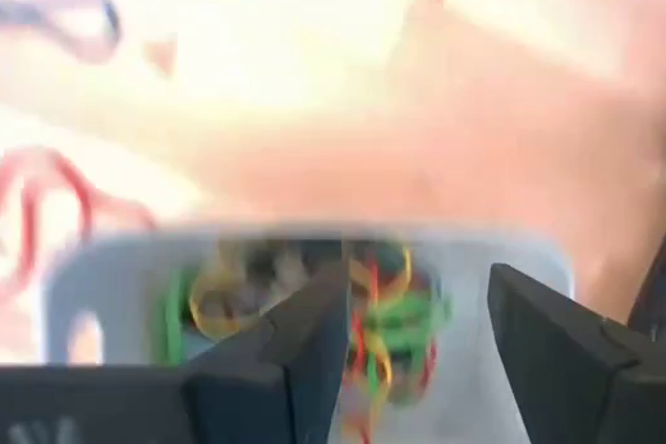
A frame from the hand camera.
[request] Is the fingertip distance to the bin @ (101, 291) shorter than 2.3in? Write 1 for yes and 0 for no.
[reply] 0
